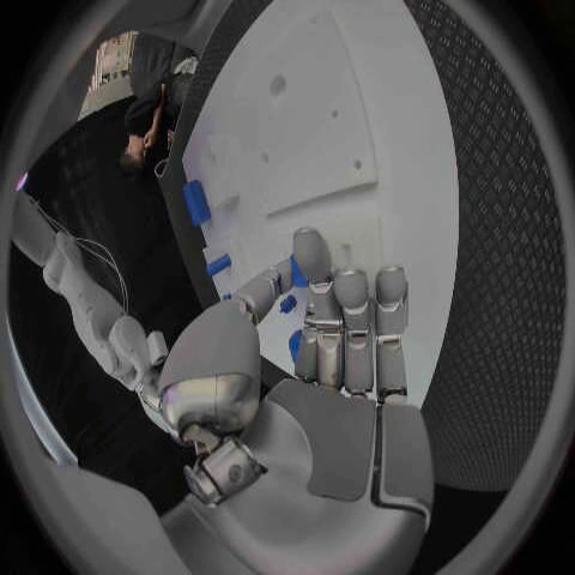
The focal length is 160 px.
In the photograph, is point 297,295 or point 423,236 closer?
point 423,236

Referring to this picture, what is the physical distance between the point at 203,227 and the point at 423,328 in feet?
1.170

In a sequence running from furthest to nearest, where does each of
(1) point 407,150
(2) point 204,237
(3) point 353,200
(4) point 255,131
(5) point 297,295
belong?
1. (2) point 204,237
2. (5) point 297,295
3. (4) point 255,131
4. (3) point 353,200
5. (1) point 407,150

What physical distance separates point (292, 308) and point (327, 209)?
109 millimetres

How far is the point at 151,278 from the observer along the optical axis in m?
0.484

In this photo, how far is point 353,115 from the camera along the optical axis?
0.237 feet

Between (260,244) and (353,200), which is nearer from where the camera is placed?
(353,200)

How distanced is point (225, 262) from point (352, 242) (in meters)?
0.178

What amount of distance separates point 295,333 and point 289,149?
0.165 metres

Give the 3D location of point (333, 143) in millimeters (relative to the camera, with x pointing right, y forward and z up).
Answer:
(29, 88, 76)

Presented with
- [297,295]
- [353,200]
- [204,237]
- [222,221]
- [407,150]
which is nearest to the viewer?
[407,150]

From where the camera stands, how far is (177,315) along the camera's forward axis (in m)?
0.581

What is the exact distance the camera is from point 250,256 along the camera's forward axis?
0.686 ft

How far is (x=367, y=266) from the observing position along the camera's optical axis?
10.8 centimetres

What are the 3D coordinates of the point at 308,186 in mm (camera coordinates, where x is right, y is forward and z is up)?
(14, 113, 61)

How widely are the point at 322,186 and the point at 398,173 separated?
5.2 centimetres

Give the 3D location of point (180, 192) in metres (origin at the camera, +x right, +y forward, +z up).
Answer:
(-0.279, 0.330, 0.195)

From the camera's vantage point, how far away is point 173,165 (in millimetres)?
311

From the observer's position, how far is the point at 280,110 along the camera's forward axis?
0.098m

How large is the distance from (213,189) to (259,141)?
87mm

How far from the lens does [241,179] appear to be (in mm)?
164

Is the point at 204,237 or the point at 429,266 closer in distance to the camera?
the point at 429,266

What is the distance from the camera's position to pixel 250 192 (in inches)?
6.44
